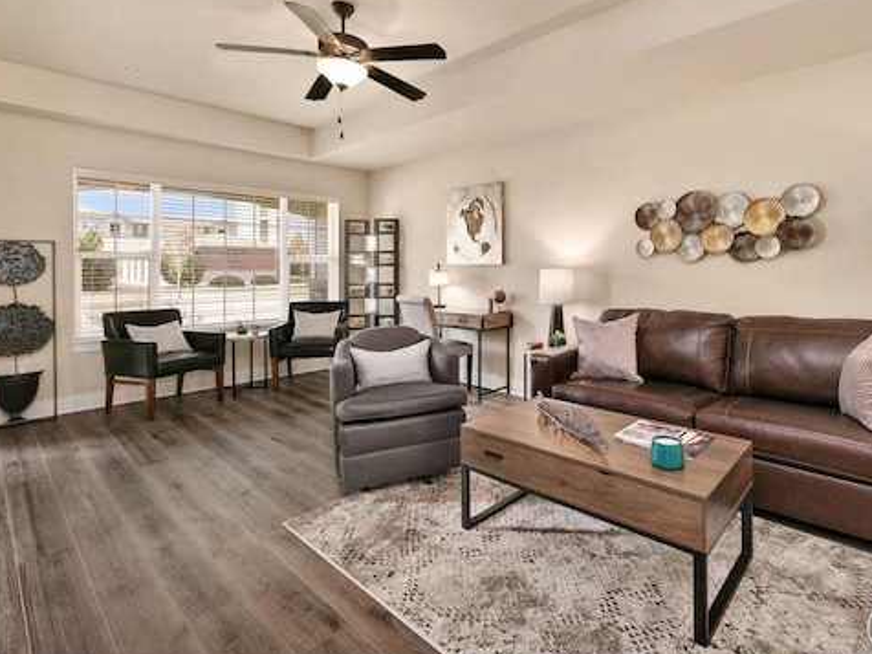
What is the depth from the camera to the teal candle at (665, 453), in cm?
184.0
